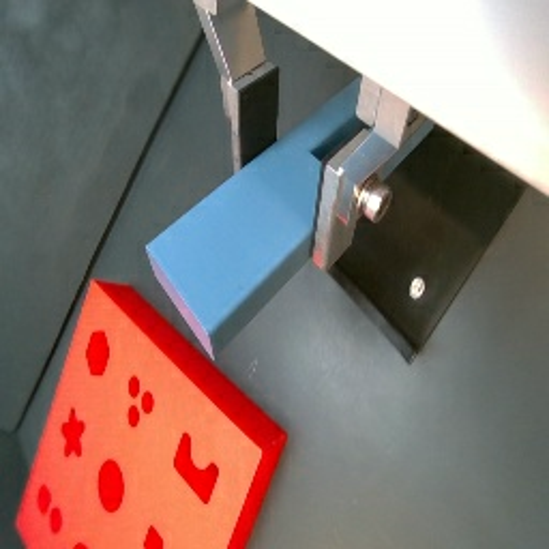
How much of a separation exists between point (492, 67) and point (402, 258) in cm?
21.3

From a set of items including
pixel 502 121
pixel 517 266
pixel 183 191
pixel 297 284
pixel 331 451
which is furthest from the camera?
pixel 183 191

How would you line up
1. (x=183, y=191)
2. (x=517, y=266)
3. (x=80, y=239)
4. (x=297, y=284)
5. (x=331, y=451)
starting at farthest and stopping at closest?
1. (x=80, y=239)
2. (x=183, y=191)
3. (x=297, y=284)
4. (x=331, y=451)
5. (x=517, y=266)

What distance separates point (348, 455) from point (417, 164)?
0.587ft

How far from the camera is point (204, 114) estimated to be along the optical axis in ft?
1.198

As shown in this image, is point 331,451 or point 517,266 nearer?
point 517,266

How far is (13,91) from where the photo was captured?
0.347m

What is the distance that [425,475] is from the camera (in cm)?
24.5

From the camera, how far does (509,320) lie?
23.0 centimetres

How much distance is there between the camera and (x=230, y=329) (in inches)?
5.08

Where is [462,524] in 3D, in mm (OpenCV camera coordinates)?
(136, 130, 232)

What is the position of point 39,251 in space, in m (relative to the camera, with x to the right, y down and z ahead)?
(-0.276, -0.022, 0.401)

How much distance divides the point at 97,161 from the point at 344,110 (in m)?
0.315

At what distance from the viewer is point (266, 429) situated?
280 millimetres

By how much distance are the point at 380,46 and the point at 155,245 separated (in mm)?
100

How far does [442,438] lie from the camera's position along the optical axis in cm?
24.2

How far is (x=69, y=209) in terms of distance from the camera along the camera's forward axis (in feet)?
1.293

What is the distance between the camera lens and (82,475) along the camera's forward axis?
13.07 inches

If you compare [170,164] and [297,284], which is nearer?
[297,284]

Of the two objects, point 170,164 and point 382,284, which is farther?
point 170,164

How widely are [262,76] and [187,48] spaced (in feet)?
0.898

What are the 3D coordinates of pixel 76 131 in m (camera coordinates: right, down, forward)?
(-0.214, -0.121, 0.371)

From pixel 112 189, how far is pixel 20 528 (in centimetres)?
30.1
